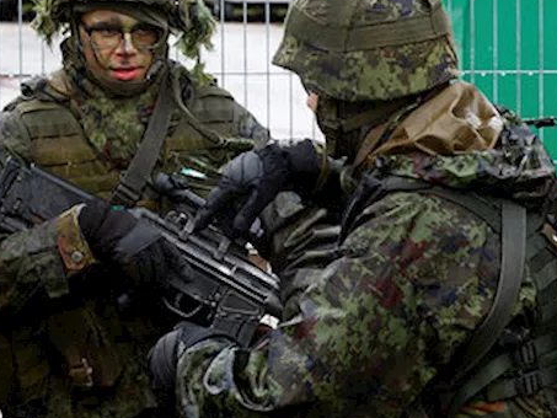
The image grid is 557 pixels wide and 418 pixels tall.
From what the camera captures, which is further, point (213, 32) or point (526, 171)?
point (213, 32)

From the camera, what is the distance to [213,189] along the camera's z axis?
1075cm

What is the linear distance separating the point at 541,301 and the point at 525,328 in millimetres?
69

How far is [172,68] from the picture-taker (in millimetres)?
11608

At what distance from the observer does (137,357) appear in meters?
11.4

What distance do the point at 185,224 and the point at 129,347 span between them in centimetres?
94

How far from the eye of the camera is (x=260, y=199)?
1003 cm

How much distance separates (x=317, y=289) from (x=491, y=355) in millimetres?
519

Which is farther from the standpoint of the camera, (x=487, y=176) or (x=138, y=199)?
(x=138, y=199)

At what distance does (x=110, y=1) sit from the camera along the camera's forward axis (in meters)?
11.1

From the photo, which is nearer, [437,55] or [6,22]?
[437,55]

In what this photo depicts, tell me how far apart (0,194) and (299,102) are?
7949 millimetres

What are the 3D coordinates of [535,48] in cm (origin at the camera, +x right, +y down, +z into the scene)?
(87, -55, 1409)

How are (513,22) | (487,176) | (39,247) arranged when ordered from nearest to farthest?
(487,176) → (39,247) → (513,22)

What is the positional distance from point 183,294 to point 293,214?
2.05 ft

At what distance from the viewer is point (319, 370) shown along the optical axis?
28.5ft

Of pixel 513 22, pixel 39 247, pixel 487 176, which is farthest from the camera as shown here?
pixel 513 22

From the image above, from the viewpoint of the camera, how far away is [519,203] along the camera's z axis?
8.94 meters

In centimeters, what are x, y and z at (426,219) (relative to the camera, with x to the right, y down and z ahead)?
(31, 2, 871)

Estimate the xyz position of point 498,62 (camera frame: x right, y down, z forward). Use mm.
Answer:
(754, -504, 14177)

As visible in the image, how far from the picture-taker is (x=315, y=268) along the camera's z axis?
9366 millimetres

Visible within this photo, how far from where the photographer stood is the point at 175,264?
10.4 metres

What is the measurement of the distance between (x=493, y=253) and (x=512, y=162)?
0.26 m
